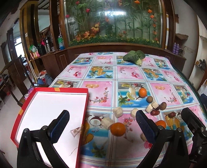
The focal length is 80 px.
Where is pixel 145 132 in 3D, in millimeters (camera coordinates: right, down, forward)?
(50, 53, 74)

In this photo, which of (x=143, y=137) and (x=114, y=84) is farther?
(x=114, y=84)

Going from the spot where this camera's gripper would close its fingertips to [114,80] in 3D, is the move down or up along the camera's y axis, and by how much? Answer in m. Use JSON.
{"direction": "up", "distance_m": 0.065}

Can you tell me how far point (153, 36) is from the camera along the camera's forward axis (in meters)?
0.99

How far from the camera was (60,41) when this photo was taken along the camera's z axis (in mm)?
1101

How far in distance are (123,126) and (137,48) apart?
131.5cm

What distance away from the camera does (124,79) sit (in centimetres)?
33.5

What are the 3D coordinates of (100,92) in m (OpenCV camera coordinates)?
(-0.008, 0.018, 0.284)

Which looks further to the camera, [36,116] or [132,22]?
[132,22]

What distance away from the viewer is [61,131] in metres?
0.08

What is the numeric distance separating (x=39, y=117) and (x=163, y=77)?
0.57 m

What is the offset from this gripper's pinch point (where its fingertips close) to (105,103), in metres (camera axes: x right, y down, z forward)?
(0.009, 0.014, 0.117)

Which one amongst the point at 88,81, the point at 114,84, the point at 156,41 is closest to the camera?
the point at 114,84

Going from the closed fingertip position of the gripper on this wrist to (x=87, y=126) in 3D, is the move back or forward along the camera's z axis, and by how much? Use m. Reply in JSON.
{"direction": "forward", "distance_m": 0.059}

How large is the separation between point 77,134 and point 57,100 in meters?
0.16

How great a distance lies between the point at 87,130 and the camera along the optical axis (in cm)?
18.1

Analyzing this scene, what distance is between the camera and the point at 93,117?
0.690ft

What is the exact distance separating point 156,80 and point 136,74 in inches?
4.00

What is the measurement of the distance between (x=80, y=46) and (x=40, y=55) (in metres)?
0.91

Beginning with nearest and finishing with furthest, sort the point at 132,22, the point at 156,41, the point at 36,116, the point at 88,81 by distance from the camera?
the point at 36,116 < the point at 88,81 < the point at 132,22 < the point at 156,41

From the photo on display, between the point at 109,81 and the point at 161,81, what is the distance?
259 millimetres

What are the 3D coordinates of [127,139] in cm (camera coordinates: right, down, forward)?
(5.9, 12.4, 15.3)

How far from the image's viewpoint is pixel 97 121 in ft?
0.65

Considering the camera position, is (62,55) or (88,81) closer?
(88,81)

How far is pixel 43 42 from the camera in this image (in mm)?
1193

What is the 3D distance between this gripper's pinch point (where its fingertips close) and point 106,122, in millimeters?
64

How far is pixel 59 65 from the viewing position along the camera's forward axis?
1.32 metres
